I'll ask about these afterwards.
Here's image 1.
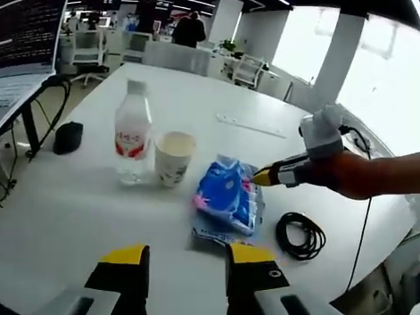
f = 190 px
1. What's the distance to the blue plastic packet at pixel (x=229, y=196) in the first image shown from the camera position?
About 30.5 cm
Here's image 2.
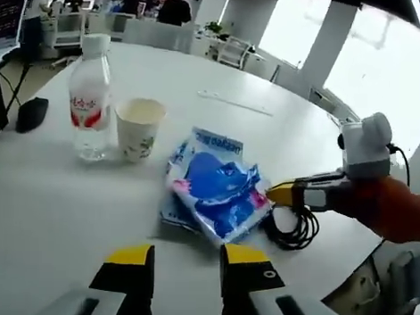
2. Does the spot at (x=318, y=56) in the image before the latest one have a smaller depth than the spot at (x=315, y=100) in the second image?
No
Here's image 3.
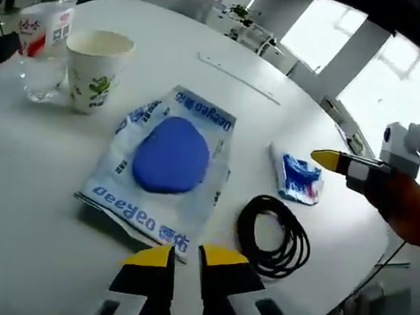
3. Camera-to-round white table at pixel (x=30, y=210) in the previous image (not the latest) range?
About 14.1 cm
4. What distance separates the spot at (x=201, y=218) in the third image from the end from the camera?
About 27.5 cm
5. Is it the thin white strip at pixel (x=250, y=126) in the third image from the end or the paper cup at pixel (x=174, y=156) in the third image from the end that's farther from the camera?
The thin white strip
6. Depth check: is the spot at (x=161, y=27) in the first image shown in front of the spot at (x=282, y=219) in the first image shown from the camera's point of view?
No
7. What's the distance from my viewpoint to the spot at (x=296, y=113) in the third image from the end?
About 114.7 cm
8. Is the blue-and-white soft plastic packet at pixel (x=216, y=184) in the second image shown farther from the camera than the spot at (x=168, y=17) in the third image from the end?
No
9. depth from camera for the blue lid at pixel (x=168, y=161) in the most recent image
About 18.8 cm
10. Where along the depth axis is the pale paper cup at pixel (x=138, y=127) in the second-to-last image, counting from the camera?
About 21.5 cm
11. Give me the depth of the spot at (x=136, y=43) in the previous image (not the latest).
About 90.5 cm
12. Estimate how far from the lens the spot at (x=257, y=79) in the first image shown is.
About 331.8 cm
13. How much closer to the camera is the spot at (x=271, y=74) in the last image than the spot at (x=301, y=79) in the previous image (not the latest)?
207.4 cm
